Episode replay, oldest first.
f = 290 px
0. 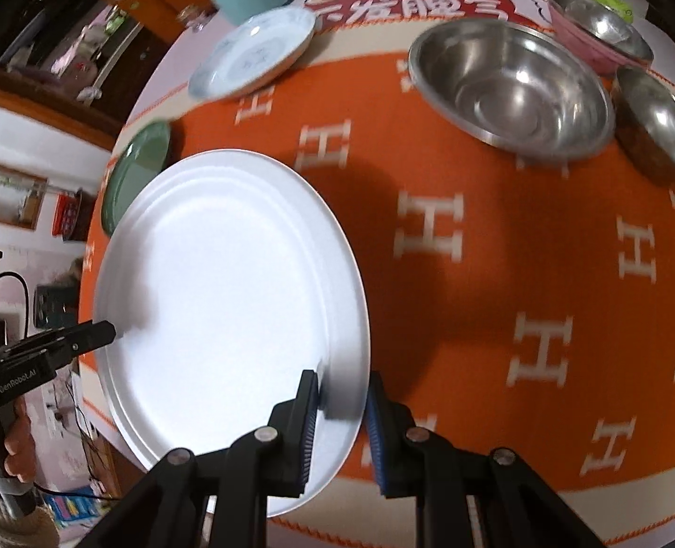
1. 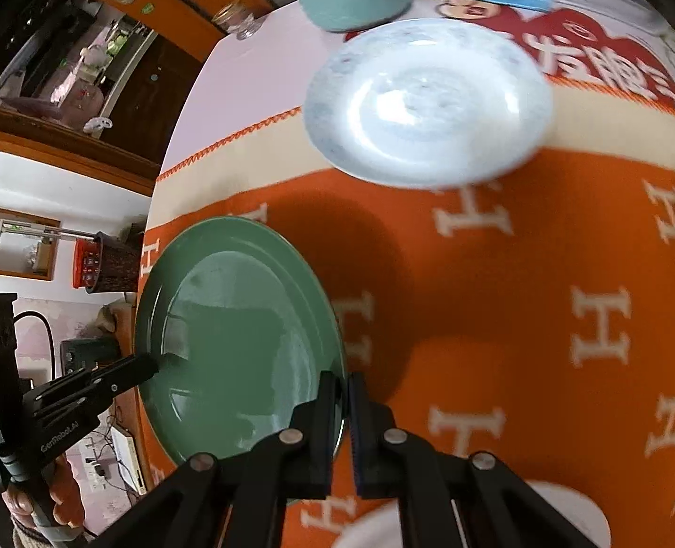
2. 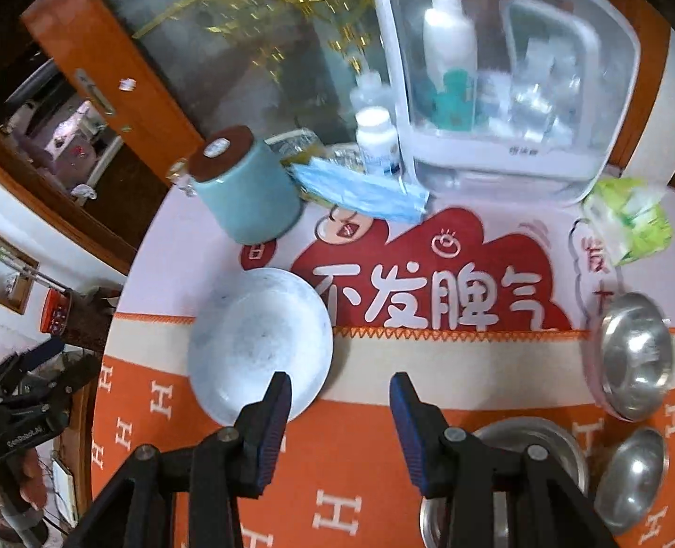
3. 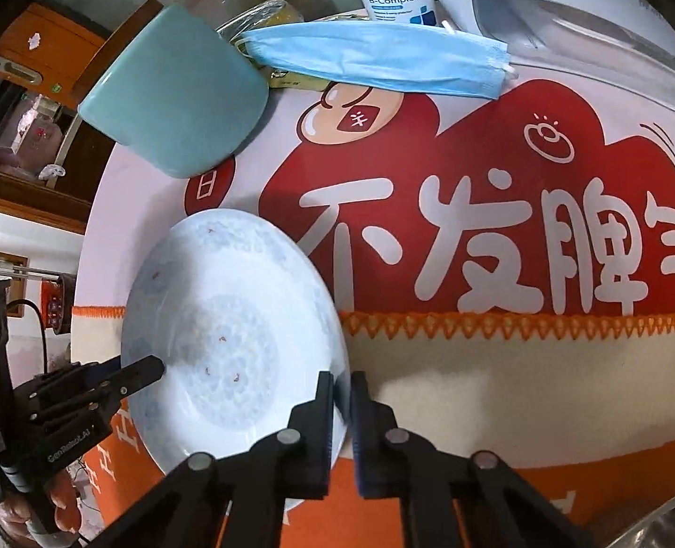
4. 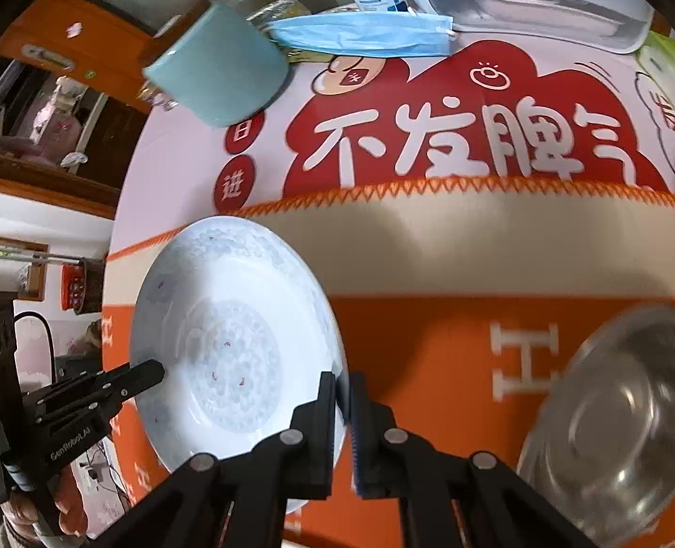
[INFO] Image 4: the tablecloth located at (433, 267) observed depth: 7 in
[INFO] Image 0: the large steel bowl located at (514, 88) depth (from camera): 7 in
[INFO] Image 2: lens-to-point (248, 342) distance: 12 in
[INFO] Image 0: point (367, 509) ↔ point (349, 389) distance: 6 in
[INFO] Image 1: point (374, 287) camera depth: 7 in
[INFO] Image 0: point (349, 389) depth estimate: 4 in
